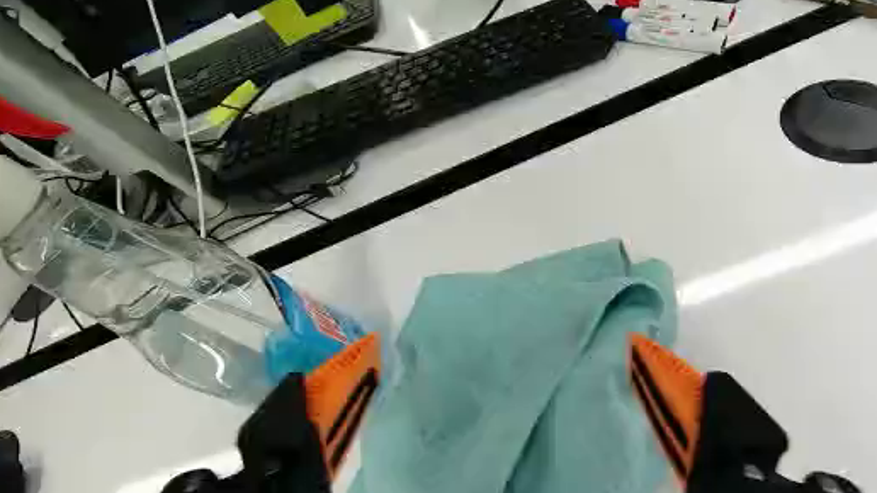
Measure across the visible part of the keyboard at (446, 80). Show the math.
Actual size ≈ 43.9 cm
Opposite edges: (211, 171), (602, 21)
Size in pixels = √((602 − 211)² + (171 − 21)²) = 419 px
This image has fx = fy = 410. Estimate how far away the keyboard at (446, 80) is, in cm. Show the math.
Depth = focal length × actual size / size in pixels = 410 × 43.9 / 419 = 43.0 cm
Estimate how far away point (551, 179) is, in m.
0.364
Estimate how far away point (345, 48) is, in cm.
55.7
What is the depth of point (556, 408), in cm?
21.9
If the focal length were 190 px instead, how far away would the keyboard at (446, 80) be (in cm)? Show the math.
Depth = focal length × actual size / size in pixels = 190 × 43.9 / 419 = 19.9 cm
